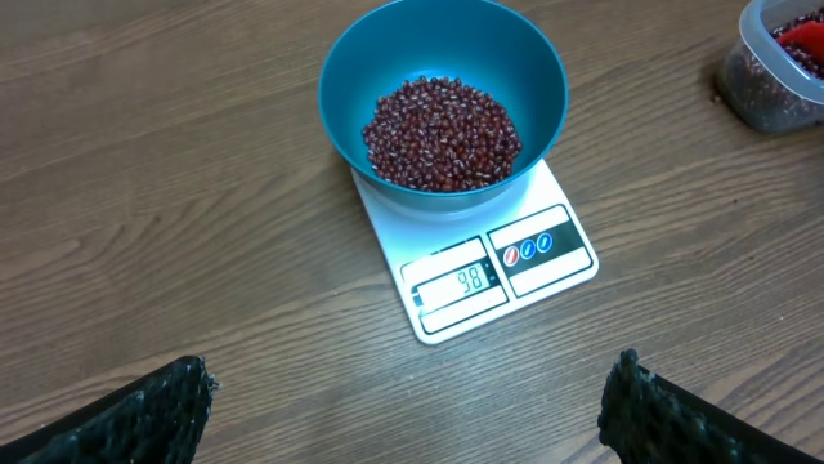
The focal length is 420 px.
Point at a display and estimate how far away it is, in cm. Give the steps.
Location: (456, 285)
Opposite edges: (421, 299), (484, 274)
Apparent size = sqrt((484 - 421)^2 + (299 - 274)^2) = 68 px
Real size: about 5.2 cm
Depth = focal length * real size / apparent size = 420 * 5.2 / 68 = 32.1 cm
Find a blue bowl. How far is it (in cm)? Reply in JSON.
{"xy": [465, 39], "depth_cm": 33.4}
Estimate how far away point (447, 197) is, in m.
0.263
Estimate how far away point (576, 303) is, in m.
0.326
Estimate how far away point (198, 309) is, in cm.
33.3
